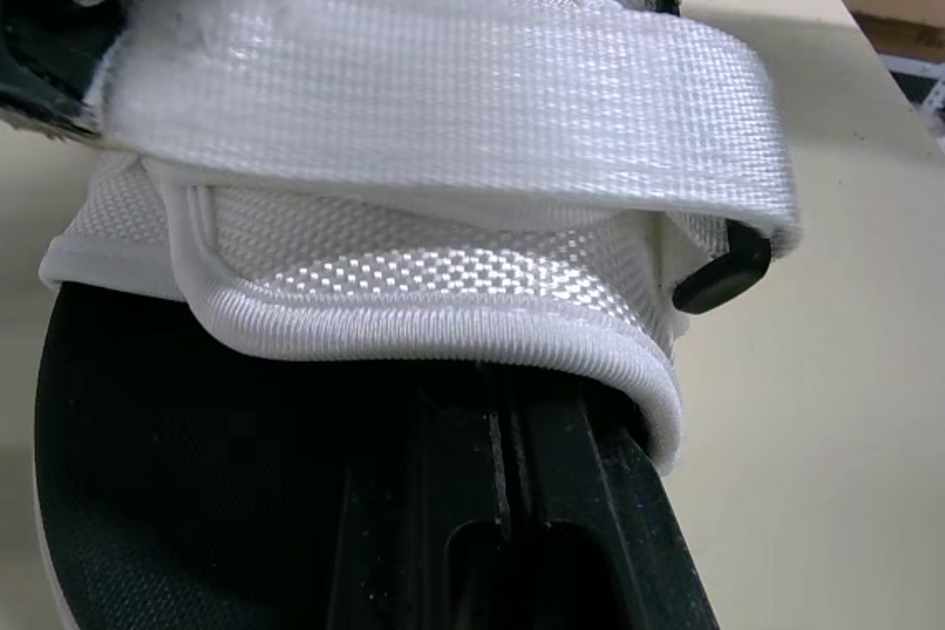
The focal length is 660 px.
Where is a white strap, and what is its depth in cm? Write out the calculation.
Location: (269, 72)
Edges: (119, 53), (785, 150)
Size in the image = √((785 - 119)² + (150 - 53)²) = 673 px
Actual size ≈ 6.9 cm
Distance = focal length × actual size / size in the image = 660 × 6.9 / 673 = 6.8 cm
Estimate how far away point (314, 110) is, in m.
0.064
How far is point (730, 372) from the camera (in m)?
0.123
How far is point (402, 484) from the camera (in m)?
0.060
